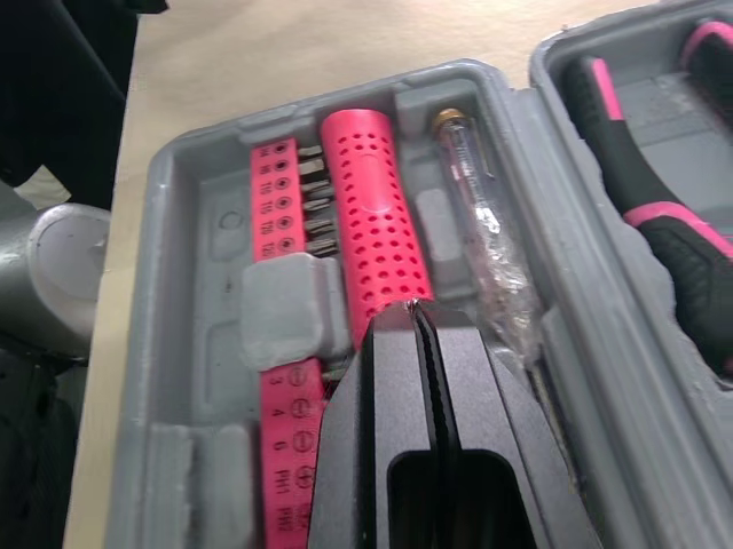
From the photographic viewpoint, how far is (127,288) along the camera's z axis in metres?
0.153

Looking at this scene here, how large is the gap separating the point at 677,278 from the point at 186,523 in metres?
0.132

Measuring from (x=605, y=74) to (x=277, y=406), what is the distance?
13.8 cm

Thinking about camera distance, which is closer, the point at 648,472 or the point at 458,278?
the point at 648,472

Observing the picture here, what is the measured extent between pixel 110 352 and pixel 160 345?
3.2 cm

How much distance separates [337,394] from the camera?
68 millimetres

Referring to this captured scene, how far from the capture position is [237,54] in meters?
0.206

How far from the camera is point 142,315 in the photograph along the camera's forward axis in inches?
4.94

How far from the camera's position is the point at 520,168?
12.8 centimetres

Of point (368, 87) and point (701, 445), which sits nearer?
point (701, 445)

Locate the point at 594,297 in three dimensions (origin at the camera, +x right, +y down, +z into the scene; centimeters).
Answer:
(5.4, 0.6, 10.6)

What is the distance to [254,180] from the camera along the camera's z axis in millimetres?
148

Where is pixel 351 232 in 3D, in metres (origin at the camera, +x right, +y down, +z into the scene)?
(-0.005, -0.012, 0.129)

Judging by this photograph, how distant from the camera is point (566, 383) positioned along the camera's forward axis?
0.333 ft

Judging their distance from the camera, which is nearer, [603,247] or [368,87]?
[603,247]

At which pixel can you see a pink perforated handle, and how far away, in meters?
[372, 217], 0.129 meters

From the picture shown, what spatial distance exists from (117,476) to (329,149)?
109 mm

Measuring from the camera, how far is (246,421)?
0.373ft
